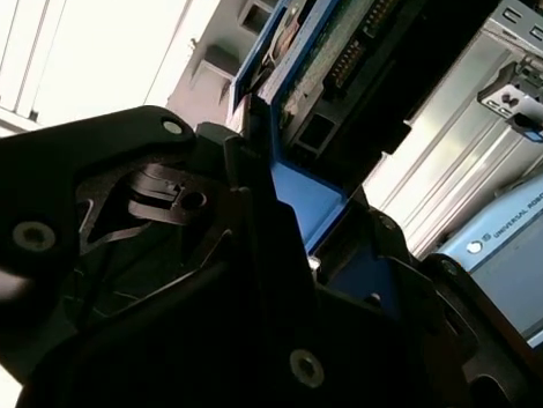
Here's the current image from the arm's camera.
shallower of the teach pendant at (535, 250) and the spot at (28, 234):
The spot at (28, 234).
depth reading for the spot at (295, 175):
13.0 cm.
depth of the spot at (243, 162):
11.1 cm.
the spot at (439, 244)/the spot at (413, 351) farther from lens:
The spot at (439, 244).
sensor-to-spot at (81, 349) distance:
6.2 cm.
